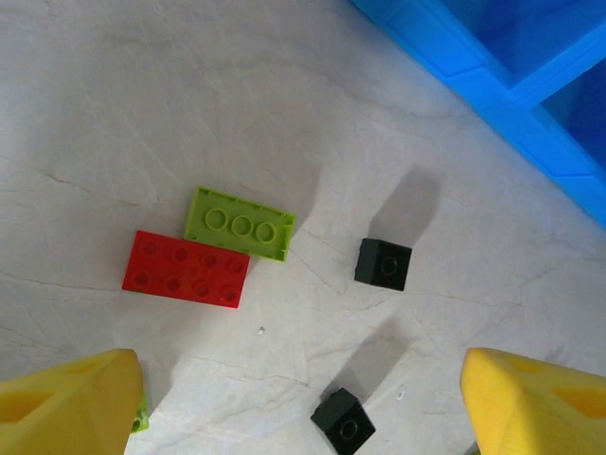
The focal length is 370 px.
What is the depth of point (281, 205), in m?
0.25
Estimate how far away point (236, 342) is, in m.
0.23
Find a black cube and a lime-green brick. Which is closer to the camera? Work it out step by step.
Black cube: at (342, 419), depth ≈ 24.7 cm
Lime-green brick: at (225, 222), depth ≈ 21.7 cm
Compare the depths: 21.7 < 24.7
Closer: lime-green brick
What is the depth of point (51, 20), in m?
0.19
